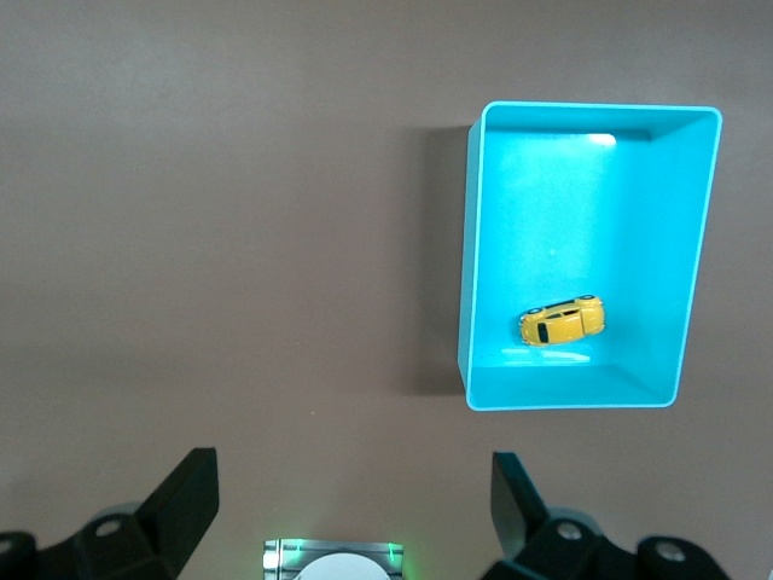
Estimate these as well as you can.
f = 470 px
> distance camera the turquoise bin
Looks like 0.565 m.
> Any idea how wide the yellow beetle car is?
It measures about 0.047 m.
> Along whichever side is longest, how long is the yellow beetle car?
around 0.100 m
> How far is the turquoise bin at (586, 202) away from the yellow beetle car at (568, 320)?
About 0.146 m.
> What is the depth value of the yellow beetle car?
Maybe 0.557 m.
